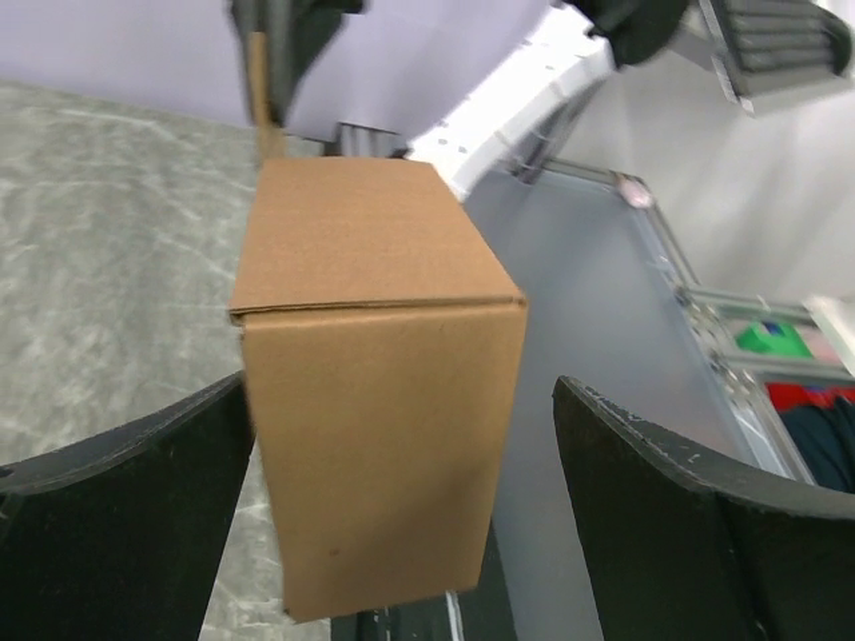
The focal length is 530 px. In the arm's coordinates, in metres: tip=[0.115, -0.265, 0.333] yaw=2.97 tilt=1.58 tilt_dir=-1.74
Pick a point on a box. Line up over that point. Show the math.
Box: pixel (378, 310)
Spot straight below the gripper: (405, 385)
Offset right in the image: about -0.017 m
Offset up in the image: about -0.014 m (measured in the arm's xy plane; from this camera angle, the point appears above the landing spot)
Image right, in the arm's axes = (cos(yaw), sin(yaw)) = (cos(2.97), sin(2.97)) = (-0.985, 0.171)
Image up, in the arm's axes = (-sin(yaw), cos(yaw)) = (-0.171, -0.985)
Move = offset right * image right + offset up * image up = -0.017 * (-0.985, 0.171) + (-0.014) * (-0.171, -0.985) = (0.019, 0.011) m
Target = tip + move = (0.115, -0.265) + (0.019, 0.011) = (0.134, -0.254) m
Length of the move = sqrt(0.019^2 + 0.011^2) = 0.022 m
Lined up already (within 0.02 m)? 0.022 >= 0.02, so no
